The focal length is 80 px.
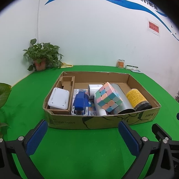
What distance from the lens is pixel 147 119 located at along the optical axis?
0.864 ft

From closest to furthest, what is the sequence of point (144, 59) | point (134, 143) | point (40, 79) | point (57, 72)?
point (134, 143) < point (40, 79) < point (57, 72) < point (144, 59)

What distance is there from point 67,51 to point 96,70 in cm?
44.1

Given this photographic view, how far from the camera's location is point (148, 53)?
93.3 centimetres

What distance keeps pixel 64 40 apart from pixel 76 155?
3.535ft

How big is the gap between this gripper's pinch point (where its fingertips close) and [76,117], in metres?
0.101

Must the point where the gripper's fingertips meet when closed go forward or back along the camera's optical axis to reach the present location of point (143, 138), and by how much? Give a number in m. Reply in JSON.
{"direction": "back", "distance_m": 0.067}

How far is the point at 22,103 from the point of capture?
1.117 ft

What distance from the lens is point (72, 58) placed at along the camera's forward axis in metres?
0.993

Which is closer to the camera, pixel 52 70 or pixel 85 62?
pixel 52 70

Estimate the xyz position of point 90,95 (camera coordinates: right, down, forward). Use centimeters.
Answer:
(0.2, 2.1, 30.9)

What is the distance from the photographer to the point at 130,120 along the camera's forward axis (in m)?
0.251

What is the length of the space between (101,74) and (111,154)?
445mm

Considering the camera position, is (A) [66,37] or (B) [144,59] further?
(B) [144,59]

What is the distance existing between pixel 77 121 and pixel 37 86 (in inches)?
17.97

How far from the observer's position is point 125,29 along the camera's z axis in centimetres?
80.4

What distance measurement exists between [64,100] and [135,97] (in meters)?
0.258

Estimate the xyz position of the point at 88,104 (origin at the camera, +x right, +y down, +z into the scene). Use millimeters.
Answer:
(-3, 55, 311)

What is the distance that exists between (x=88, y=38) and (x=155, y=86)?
875 mm

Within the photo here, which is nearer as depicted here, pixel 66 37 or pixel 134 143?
pixel 134 143

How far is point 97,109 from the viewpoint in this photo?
0.254m

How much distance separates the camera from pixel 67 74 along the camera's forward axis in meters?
0.512

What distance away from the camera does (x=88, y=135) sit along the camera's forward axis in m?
0.238

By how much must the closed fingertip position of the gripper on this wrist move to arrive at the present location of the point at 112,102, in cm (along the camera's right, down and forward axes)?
(7.6, -0.5, 10.8)

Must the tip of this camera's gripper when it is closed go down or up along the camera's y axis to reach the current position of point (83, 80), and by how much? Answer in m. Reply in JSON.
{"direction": "up", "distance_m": 0.103}

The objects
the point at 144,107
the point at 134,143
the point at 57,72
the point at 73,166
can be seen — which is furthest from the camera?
the point at 57,72

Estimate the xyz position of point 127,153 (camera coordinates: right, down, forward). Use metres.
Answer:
(0.120, 0.183, 0.177)
